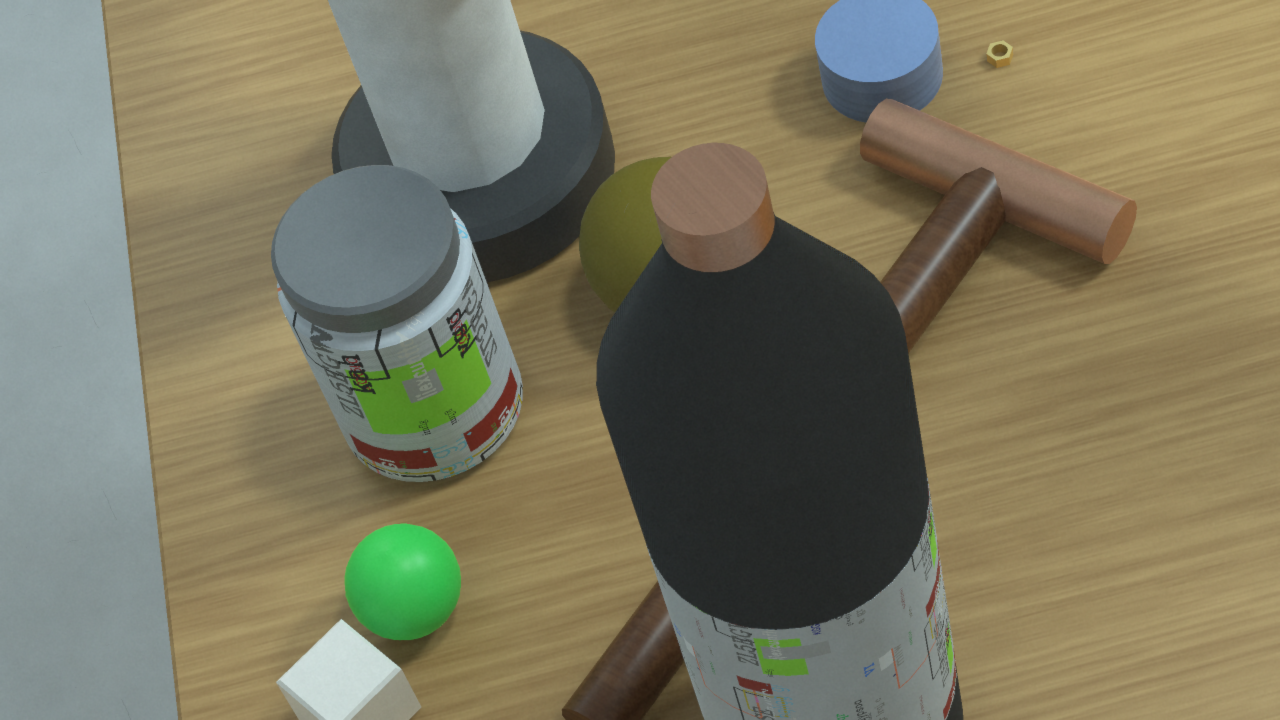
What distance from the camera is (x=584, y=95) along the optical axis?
1.064 meters

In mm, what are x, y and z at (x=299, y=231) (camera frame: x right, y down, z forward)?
(-123, -46, 943)

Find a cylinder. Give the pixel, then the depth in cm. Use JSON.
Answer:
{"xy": [878, 55], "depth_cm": 106.0}

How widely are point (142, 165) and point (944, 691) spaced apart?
1.498ft

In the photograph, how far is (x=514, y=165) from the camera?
3.433 feet

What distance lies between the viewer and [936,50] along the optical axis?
1062 millimetres

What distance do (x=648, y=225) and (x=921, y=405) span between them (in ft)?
0.407

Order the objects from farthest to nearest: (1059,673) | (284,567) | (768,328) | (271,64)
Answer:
1. (271,64)
2. (284,567)
3. (1059,673)
4. (768,328)

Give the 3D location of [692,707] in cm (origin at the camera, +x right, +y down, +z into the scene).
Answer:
(1.9, 12.4, 93.8)

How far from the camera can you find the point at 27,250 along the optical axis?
7.547 ft

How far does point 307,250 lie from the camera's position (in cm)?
93.7

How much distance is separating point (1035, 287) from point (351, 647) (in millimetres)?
298

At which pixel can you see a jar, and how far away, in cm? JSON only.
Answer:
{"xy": [397, 322], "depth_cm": 92.8}

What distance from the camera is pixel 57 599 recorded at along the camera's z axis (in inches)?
82.18

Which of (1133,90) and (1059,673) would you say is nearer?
(1059,673)

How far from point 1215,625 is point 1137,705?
0.042 meters

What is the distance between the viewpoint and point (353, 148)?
1.069 m

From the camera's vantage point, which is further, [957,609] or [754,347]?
[957,609]

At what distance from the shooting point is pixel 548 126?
3.469 ft
